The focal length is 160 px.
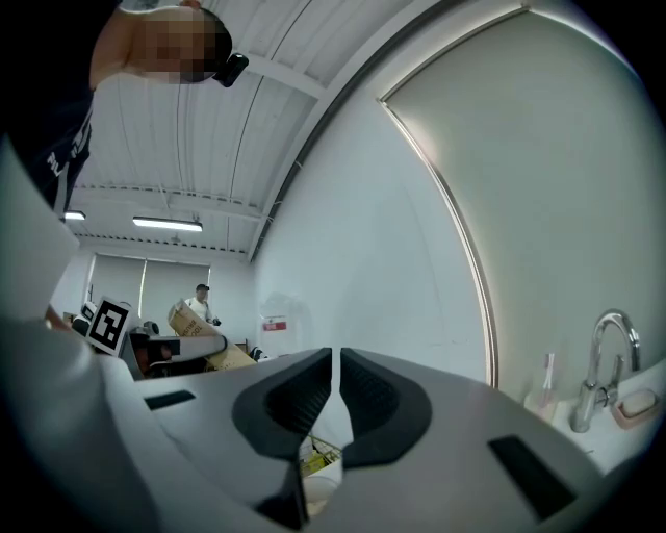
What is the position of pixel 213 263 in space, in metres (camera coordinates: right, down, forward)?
(-3.205, -0.146, 3.570)

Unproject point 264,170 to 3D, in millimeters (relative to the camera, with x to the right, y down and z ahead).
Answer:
(-940, -1333, 1808)

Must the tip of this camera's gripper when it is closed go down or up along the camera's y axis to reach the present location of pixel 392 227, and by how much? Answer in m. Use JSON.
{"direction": "up", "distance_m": 0.212}

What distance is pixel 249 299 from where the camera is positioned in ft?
12.637

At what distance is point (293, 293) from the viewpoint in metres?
1.327

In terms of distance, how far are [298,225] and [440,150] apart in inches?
49.37

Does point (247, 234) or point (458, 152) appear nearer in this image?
point (458, 152)

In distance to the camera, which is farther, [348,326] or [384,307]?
[348,326]

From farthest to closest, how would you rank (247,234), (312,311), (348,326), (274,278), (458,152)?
1. (247,234)
2. (274,278)
3. (312,311)
4. (348,326)
5. (458,152)

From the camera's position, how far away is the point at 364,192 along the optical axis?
0.723 meters

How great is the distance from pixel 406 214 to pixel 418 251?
14.7 centimetres

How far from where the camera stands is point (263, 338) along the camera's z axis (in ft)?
3.520

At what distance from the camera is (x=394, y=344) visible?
498 mm

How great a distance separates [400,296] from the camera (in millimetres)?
511

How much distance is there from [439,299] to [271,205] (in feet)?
8.070

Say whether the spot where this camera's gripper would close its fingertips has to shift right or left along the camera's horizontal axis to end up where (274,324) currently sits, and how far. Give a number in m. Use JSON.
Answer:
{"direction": "left", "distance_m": 0.434}

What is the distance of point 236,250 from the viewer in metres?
3.843

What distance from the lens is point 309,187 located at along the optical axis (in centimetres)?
134.7

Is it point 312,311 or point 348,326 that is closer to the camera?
point 348,326

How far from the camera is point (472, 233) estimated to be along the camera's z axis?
1.213 ft

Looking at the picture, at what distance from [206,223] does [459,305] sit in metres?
3.773

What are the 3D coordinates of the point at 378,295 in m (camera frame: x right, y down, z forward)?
(0.167, 0.099, 0.590)

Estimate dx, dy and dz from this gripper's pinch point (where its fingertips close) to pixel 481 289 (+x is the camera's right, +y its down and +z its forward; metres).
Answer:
(0.384, 0.000, 0.211)

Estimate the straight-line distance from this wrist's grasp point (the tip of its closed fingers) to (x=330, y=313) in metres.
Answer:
0.758

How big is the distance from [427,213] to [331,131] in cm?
131.7

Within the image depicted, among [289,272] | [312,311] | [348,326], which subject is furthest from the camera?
[289,272]

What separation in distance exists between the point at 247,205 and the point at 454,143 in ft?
9.301
